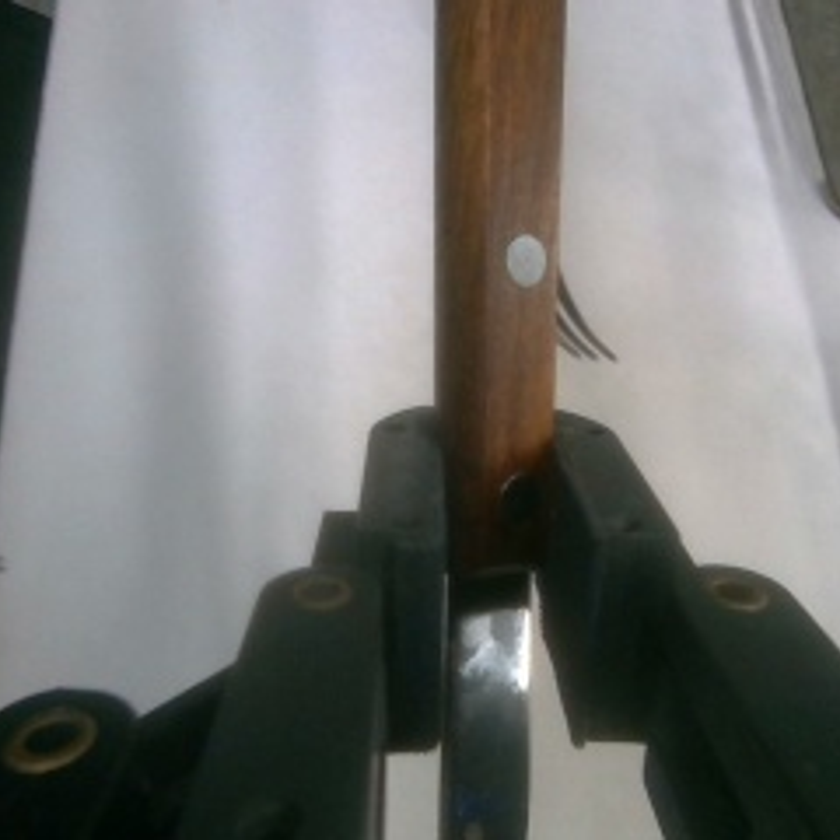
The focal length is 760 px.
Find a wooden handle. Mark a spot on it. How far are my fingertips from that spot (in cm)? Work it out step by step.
Where the fingertips would meet: at (479, 466), depth ≈ 11.2 cm
Wooden handle: at (498, 43), depth ≈ 7.1 cm
Ahead = object depth - fingertip depth = 7.1 - 11.2 = -4.1 cm
Right of the fingertips ≈ -0.1 cm
Down from the fingertips ≈ -4.2 cm
Distance = √(ahead² + right² + down²) = √((-4.1)² + (-0.1)² + (-4.2)²) = 5.9 cm
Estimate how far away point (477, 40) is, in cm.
7.1
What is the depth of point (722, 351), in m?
0.22
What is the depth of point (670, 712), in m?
0.07
